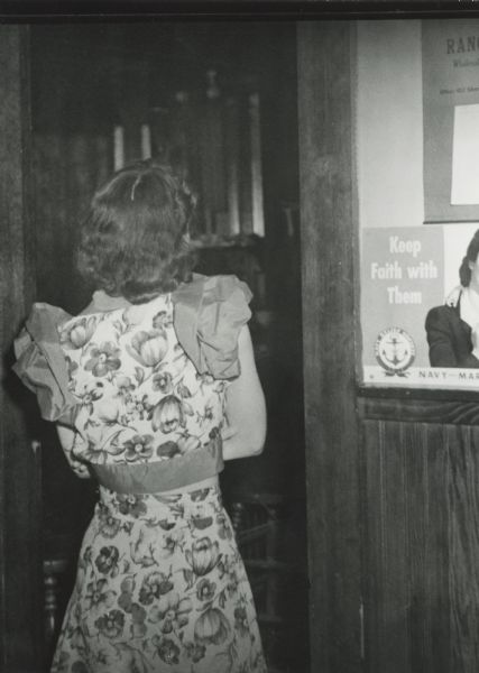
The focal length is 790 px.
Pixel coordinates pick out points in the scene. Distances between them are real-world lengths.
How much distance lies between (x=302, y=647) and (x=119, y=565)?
165cm

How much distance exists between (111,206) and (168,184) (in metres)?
0.14

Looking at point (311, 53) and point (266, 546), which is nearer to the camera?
point (311, 53)

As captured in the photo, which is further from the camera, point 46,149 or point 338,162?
point 46,149

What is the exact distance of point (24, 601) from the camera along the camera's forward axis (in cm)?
249

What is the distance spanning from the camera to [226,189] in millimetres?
4621

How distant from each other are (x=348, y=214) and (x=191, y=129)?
276 centimetres

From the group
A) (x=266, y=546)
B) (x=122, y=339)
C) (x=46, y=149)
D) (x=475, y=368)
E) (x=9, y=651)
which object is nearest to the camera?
(x=122, y=339)

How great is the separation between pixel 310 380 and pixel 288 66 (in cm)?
266

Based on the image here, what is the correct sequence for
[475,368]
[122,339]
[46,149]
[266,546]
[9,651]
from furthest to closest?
[46,149]
[266,546]
[9,651]
[475,368]
[122,339]

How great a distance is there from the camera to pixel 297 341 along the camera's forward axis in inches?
178

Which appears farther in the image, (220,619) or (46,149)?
(46,149)

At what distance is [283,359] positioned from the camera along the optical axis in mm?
4219

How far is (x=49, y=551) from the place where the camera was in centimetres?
330

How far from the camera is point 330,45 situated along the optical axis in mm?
2154

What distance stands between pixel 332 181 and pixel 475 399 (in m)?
0.70

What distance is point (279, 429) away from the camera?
3881 millimetres

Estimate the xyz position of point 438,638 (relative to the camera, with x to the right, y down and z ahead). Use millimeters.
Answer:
(534, 813, 2111)

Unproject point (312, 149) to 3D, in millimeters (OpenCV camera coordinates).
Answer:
(202, -516, 2170)

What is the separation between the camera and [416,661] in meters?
2.14

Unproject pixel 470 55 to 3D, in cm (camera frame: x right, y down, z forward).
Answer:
(59, -72, 202)

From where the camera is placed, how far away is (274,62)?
4551mm

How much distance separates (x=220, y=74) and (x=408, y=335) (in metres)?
3.00
